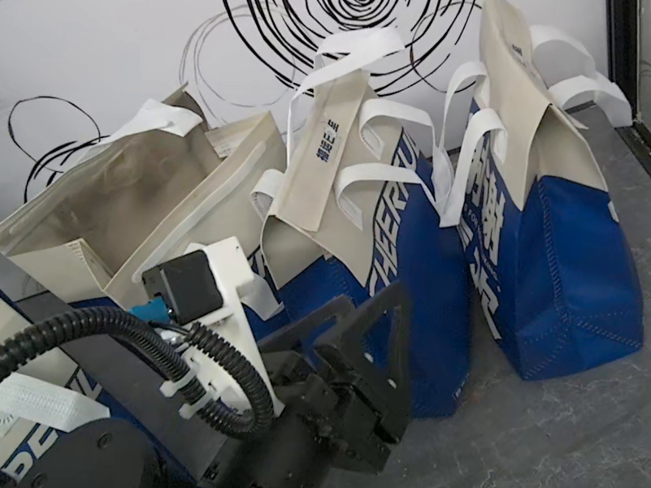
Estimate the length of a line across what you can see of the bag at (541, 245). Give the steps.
Physical span ≈ 28.3 cm
Endpoints: (529, 29), (549, 376)
Apparent span = √((549 − 529)² + (376 − 29)²) = 348 px
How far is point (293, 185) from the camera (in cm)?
38.0
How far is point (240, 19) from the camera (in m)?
0.703
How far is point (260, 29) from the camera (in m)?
0.713
